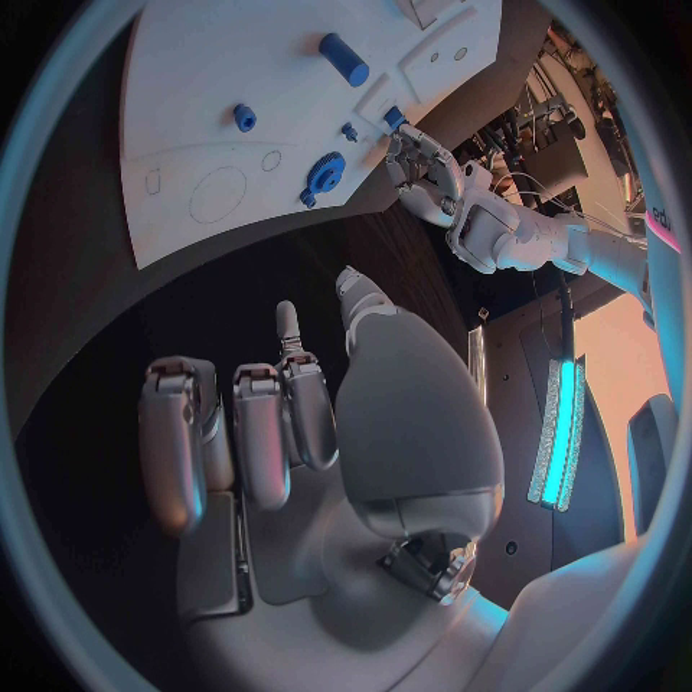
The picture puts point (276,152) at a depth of 0.155 m.
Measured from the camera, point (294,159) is 0.182 m away.
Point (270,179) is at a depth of 0.185 m.
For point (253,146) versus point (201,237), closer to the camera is point (253,146).
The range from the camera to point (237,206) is 0.183 m.
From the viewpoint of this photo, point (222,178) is 0.136 m away.
